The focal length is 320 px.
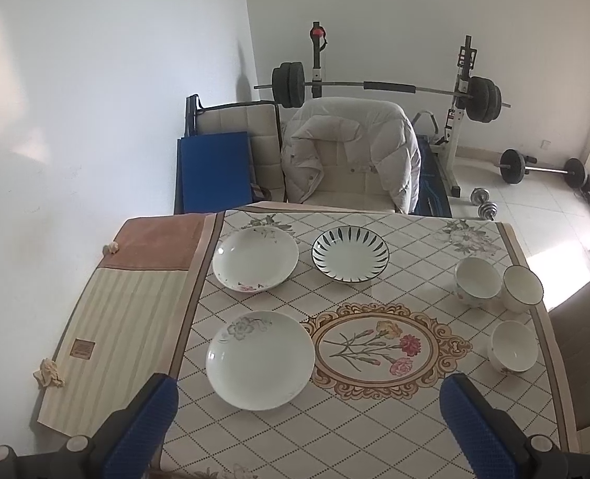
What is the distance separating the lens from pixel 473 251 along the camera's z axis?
2.445 feet

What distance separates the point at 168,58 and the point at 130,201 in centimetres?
62.3

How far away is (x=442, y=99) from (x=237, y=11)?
5.167 feet

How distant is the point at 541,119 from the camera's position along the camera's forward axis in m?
2.010

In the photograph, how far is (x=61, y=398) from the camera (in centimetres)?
53.5

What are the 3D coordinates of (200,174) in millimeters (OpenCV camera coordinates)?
(-399, -282, 1302)

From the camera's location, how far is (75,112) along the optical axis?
67.3 centimetres

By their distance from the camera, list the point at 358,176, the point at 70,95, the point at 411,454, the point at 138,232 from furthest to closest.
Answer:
the point at 358,176 → the point at 138,232 → the point at 70,95 → the point at 411,454

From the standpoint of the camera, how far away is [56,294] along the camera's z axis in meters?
0.650

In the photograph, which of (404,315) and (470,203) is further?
(470,203)

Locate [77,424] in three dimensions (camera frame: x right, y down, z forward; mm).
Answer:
(-483, 378, 491)

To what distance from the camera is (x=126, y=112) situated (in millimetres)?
908

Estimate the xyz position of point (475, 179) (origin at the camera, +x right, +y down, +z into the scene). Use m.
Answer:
(1.400, -0.511, 2.209)

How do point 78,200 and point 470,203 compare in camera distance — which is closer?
point 78,200

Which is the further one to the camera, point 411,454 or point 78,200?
point 78,200

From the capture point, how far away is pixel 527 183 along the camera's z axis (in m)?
2.196

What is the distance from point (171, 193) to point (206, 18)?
96.8 cm

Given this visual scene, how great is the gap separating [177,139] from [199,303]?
2.815ft

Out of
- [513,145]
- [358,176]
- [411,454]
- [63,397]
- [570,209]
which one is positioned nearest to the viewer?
[411,454]

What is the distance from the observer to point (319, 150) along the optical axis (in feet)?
4.341

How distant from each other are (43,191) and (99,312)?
0.347 meters

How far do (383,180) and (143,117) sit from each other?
3.208 ft

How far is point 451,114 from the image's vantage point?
6.567 feet
